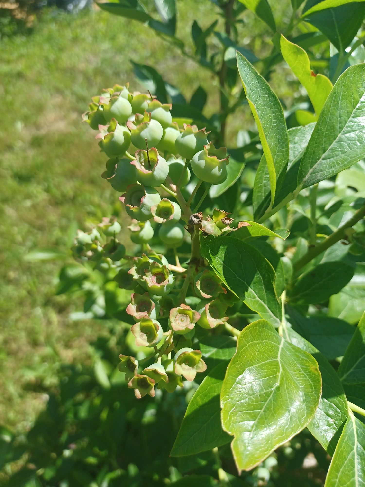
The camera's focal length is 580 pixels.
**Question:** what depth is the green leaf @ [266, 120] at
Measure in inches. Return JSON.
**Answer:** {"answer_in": 6.4}

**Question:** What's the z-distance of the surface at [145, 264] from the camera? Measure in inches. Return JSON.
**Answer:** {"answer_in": 6.7}

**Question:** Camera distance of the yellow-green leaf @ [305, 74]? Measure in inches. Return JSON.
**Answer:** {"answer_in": 7.0}

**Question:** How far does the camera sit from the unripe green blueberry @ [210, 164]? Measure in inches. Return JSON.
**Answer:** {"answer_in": 6.3}

